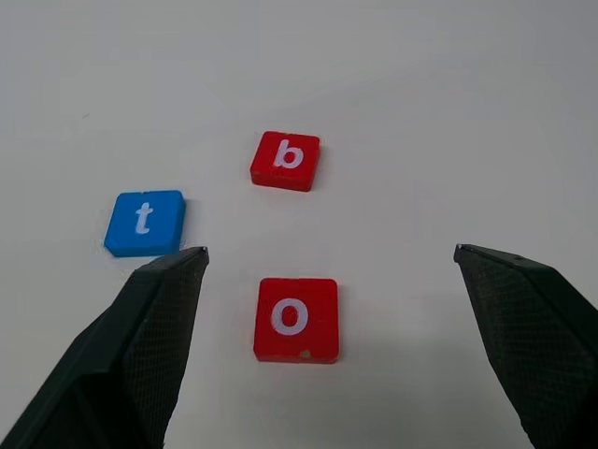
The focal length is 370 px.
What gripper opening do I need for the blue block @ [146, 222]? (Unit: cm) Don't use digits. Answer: Three centimetres.
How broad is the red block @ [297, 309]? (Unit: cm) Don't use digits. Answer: Three centimetres.
